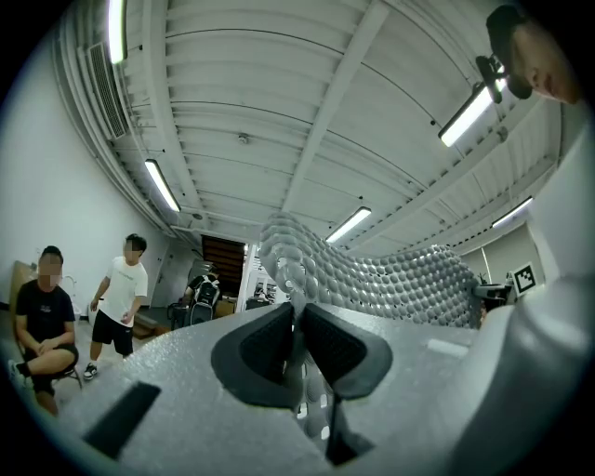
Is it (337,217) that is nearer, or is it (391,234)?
(337,217)

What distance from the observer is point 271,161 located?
1.580 m

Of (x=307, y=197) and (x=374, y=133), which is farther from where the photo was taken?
(x=307, y=197)

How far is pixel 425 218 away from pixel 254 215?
3.455 meters

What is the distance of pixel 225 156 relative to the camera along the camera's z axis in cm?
152.3

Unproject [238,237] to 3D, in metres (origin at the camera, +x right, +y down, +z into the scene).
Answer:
(-1.357, 0.074, 3.129)

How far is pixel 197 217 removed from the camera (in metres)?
2.196

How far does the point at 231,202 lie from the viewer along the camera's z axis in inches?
92.19

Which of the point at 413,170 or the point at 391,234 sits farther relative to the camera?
the point at 391,234

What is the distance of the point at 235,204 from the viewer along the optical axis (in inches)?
94.60

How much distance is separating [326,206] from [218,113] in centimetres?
194.1

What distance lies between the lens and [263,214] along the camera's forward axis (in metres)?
2.611

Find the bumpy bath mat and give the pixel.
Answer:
[372,274]

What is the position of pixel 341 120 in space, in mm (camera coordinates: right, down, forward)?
(434, -1097, 1088)

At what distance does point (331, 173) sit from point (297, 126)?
711mm

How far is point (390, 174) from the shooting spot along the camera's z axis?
1540mm

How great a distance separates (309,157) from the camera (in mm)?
1360

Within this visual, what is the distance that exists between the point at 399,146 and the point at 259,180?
5.934ft
